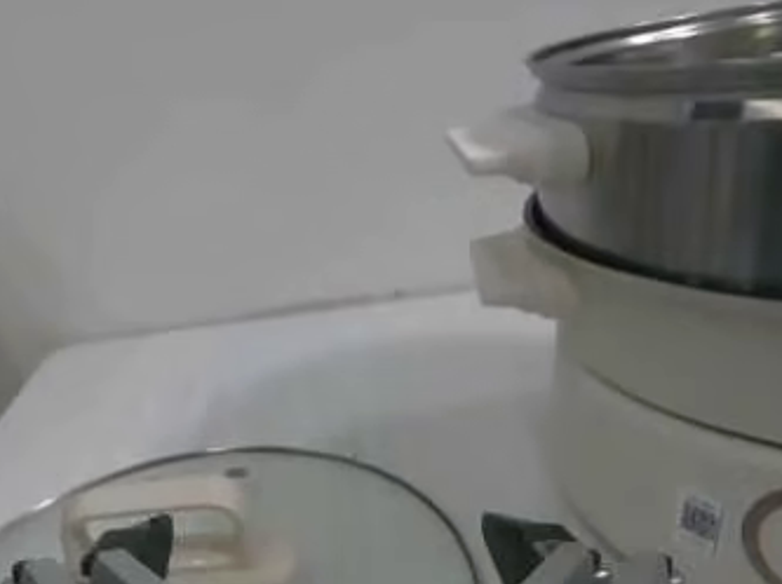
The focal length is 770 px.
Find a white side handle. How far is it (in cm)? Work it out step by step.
Pixel: (524, 146)
Endpoints: (449, 145), (585, 145)
Span in pixels = 585 - 449 = 136 px
Real span ≈ 5.7 cm
Distance from the camera = focal length · real span / span in pixels = 770 · 5.7 / 136 = 32.3 cm
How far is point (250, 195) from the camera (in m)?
0.681
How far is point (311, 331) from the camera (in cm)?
67.0
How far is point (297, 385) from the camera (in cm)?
57.8
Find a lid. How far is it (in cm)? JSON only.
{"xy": [325, 524], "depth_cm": 41.3}
